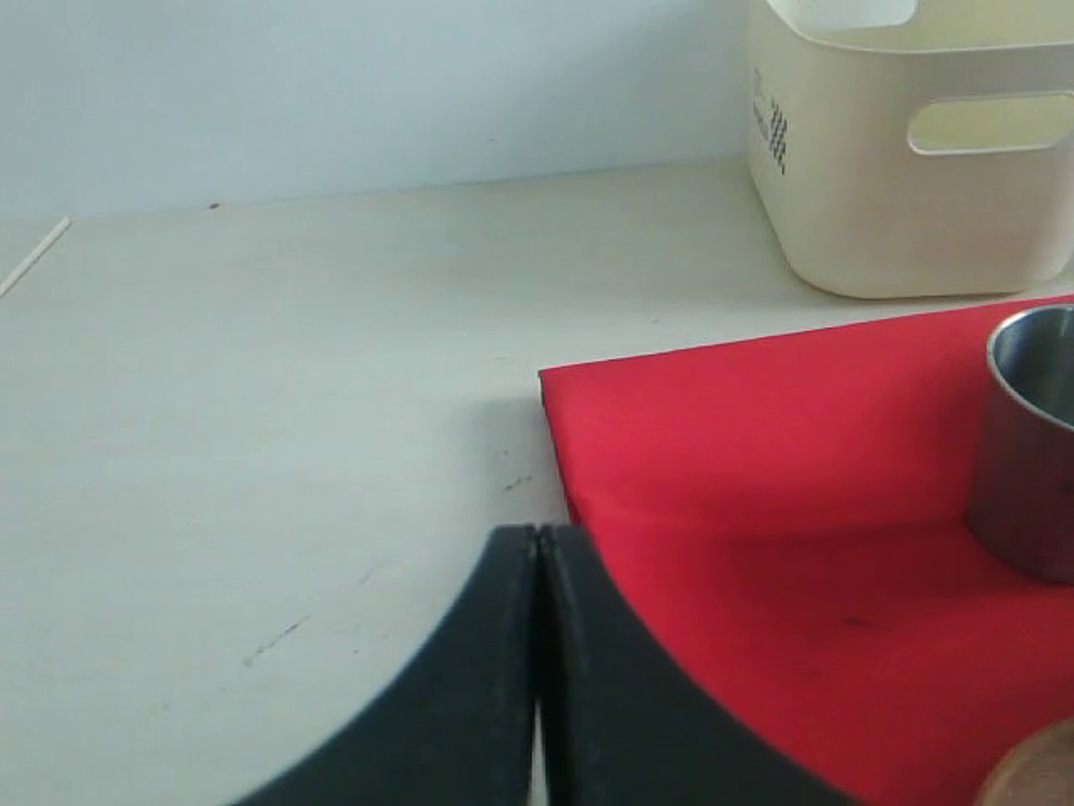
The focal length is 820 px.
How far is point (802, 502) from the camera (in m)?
0.343
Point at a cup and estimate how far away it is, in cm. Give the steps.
Position in the image: (1019, 512)
Edge pixels: (1020, 314), (1020, 568)
Size in the image = 568 - 314 = 254 px
Physical size ~ 9.3 cm
Depth = focal length * physical size / size in the image = 820 * 9.3 / 254 = 30.0 cm
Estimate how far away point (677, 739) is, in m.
0.067
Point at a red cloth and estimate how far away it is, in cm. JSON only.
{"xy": [766, 487], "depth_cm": 34.9}
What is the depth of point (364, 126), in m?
0.643
